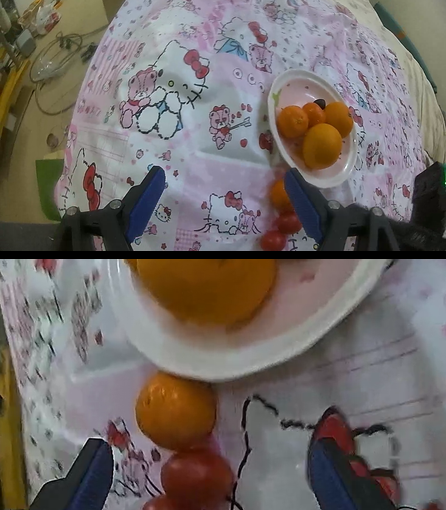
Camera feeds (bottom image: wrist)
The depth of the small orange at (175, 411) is 7.3 inches.
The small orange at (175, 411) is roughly 1.7 inches across.
